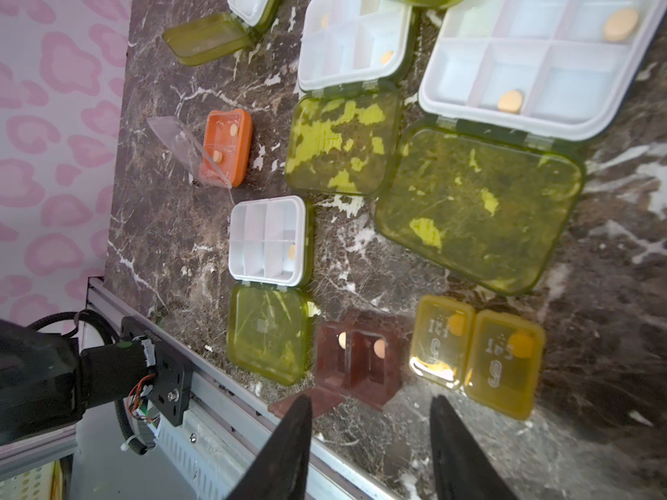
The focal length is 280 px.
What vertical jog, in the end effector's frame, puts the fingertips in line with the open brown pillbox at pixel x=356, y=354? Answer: It's 1.8 inches down in the gripper's frame.
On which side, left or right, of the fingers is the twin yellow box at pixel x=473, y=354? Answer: right
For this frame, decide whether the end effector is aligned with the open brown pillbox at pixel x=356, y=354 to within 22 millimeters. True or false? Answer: False.
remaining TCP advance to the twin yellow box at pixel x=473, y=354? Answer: I'd say 1.4 inches.
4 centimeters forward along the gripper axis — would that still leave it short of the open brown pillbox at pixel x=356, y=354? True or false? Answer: True.
